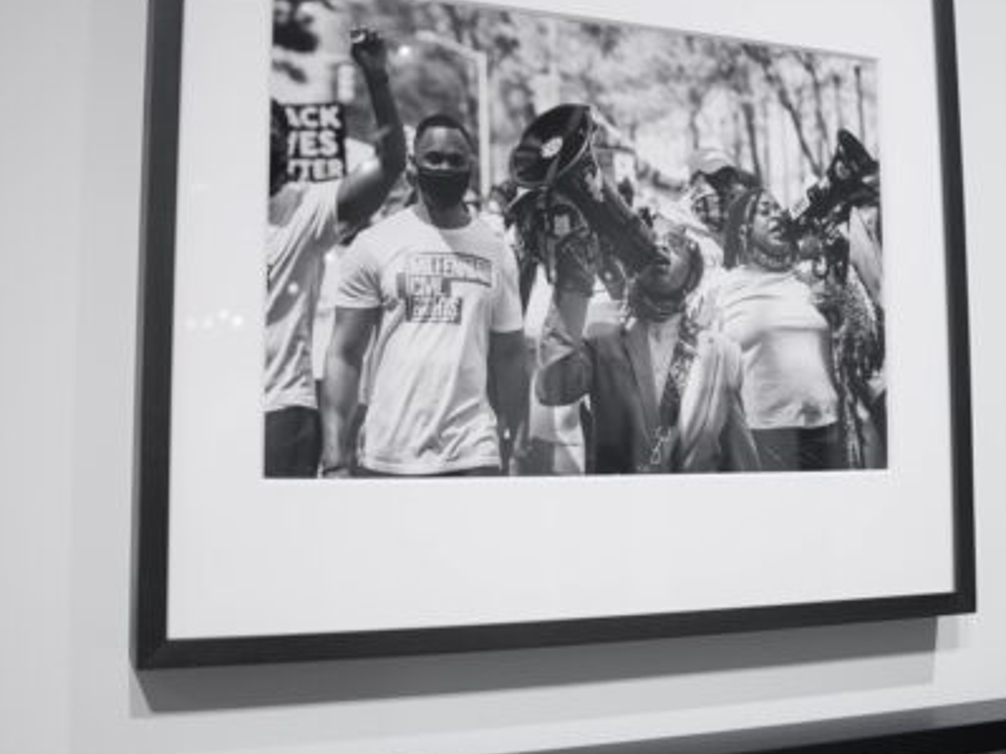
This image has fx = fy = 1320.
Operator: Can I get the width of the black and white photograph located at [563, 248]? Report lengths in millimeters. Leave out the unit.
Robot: 410
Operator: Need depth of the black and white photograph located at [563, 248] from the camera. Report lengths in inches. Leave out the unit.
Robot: 34.6
